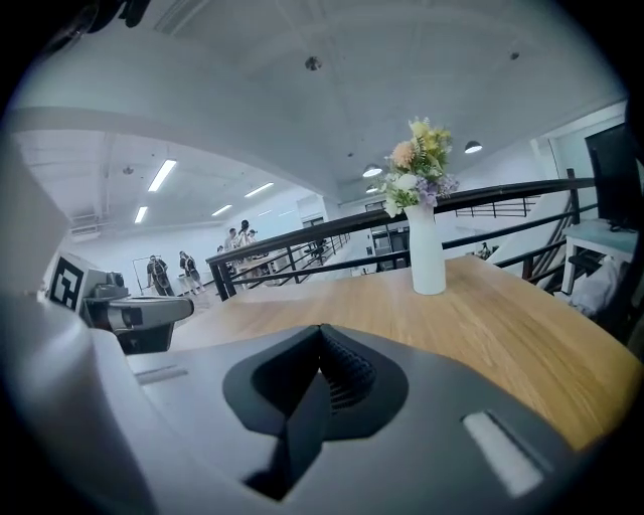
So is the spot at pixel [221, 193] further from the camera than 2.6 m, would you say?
yes

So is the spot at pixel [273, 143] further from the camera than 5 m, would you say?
no

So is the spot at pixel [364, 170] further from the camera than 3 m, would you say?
yes

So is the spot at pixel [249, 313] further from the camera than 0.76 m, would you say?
no

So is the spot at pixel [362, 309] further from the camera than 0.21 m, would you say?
yes

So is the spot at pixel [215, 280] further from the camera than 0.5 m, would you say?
yes

